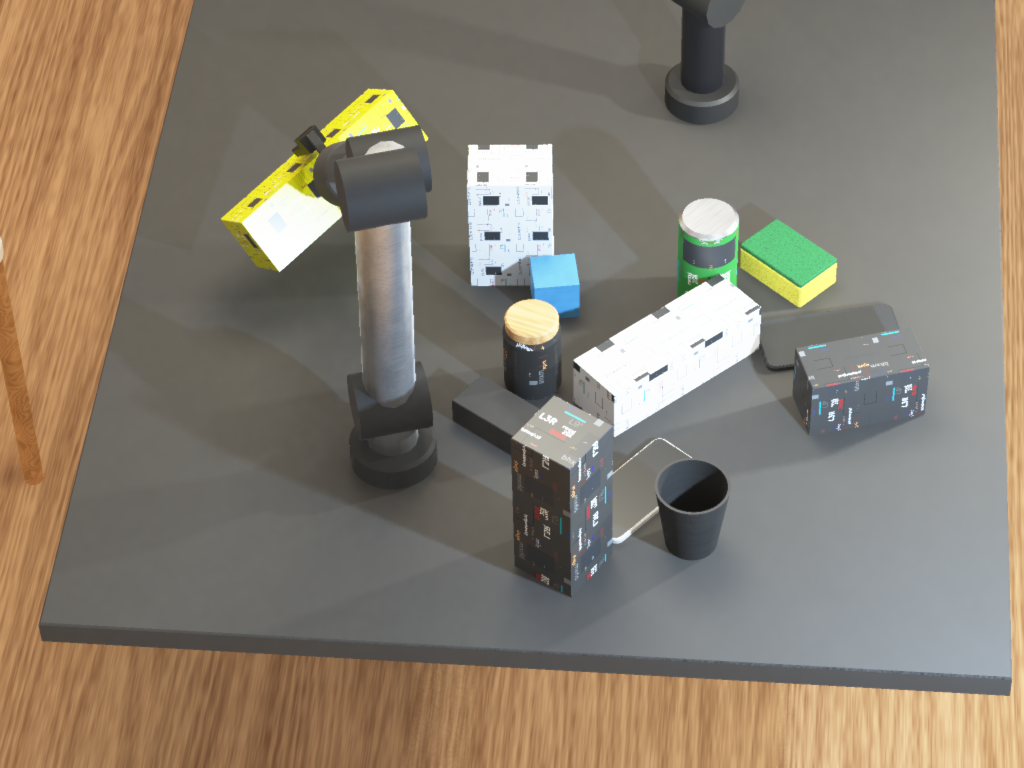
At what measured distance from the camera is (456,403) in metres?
3.41

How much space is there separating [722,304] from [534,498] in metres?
0.40

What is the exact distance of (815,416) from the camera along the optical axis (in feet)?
11.12

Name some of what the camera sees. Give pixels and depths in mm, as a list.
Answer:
- block [556, 283]: 3509 mm
- box [562, 495]: 3154 mm

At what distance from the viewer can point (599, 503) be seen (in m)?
3.21

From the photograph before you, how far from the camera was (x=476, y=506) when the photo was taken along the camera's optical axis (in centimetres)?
334.9

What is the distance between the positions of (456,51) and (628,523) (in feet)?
2.62

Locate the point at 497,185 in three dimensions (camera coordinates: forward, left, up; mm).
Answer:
(3468, 16, 217)

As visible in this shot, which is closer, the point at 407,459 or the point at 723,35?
the point at 407,459

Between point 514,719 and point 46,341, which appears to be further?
point 46,341

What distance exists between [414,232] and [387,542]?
0.47 meters

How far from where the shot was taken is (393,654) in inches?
127.35

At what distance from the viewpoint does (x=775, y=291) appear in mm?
3561

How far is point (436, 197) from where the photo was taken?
145.04 inches

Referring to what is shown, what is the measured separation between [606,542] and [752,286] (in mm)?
440

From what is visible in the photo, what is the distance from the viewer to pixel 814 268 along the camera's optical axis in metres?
3.54

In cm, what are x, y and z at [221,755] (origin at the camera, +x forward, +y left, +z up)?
(412.6, 37.8, -48.4)
